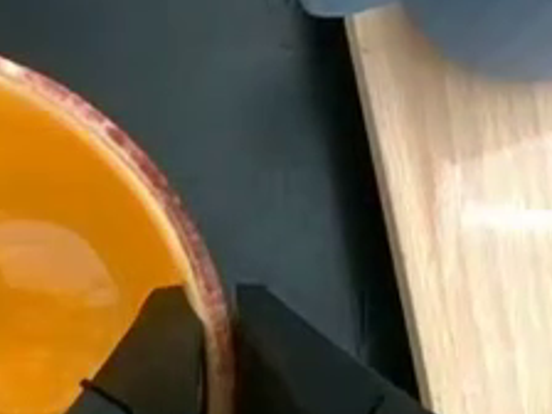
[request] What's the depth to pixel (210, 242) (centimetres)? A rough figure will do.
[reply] About 29 cm.
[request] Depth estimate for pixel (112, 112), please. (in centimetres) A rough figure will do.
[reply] About 29 cm.
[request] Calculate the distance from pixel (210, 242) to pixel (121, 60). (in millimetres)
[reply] About 76 mm.
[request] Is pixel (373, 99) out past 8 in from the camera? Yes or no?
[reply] Yes.
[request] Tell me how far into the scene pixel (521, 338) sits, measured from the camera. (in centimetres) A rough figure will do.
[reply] About 26 cm.
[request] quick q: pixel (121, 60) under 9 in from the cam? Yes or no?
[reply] No.
